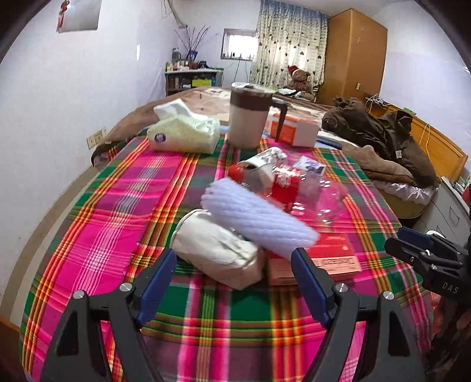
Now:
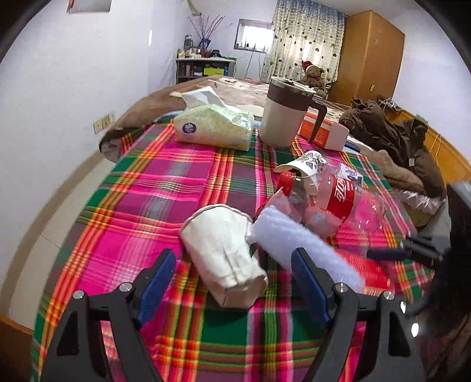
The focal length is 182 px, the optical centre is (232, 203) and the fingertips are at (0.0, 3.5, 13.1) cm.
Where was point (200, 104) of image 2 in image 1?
[169, 115]
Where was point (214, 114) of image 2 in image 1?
[180, 123]
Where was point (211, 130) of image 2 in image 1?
[178, 137]
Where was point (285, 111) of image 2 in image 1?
[246, 113]
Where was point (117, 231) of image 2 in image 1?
[95, 224]
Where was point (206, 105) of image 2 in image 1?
[174, 116]
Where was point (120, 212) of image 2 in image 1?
[99, 209]
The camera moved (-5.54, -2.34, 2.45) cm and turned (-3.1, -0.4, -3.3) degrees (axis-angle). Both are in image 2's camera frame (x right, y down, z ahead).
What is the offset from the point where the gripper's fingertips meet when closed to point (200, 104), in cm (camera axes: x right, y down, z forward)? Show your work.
Same point in image 1: (169, 115)
Lens distortion: too large to triangulate
Estimated depth ≈ 28.1 cm
Right of the camera ≈ -5.7 cm
Down from the camera ≈ -17.5 cm
Offset = (right, down, depth) − fingertips = (-5.7, -17.5, 28.1) − (0.0, 3.5, 13.1) = (-5.7, -21.0, 15.0) cm
If I closed now, would that point be between the fingertips? no
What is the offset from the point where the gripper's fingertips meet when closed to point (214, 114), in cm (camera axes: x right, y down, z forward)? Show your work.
Same point in image 1: (180, 123)
Lens distortion: too large to triangulate
Estimated depth ≈ 27.3 cm
Right of the camera ≈ -3.1 cm
Down from the camera ≈ -14.8 cm
Offset = (right, down, depth) − fingertips = (-3.1, -14.8, 27.3) − (0.0, 3.5, 13.1) = (-3.1, -18.3, 14.2) cm
If I closed now, would that point be between the fingertips? no
